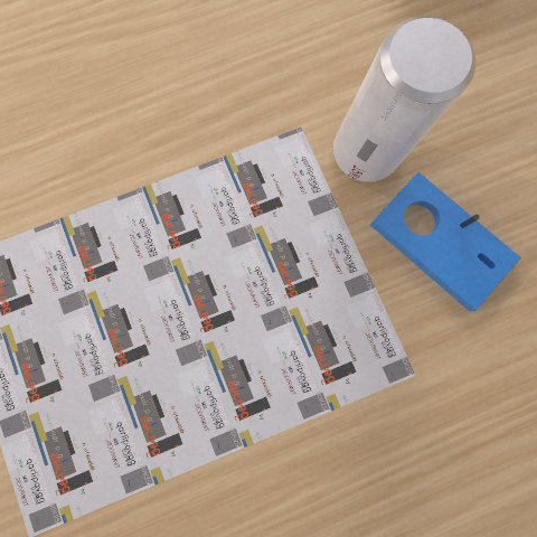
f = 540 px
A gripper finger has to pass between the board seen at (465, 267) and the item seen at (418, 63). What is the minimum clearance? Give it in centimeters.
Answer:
1.4
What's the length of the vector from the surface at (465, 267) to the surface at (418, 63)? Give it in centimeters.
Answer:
17.0
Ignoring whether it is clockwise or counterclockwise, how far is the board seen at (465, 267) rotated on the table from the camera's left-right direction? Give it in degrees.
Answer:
42
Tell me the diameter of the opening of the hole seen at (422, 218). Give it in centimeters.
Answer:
2.7
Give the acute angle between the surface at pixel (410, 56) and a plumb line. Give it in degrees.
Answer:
90
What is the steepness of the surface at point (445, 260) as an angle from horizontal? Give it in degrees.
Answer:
0
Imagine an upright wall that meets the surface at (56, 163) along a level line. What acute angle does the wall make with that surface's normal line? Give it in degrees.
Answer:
0
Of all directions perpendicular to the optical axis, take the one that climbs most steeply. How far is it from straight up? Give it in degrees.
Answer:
78
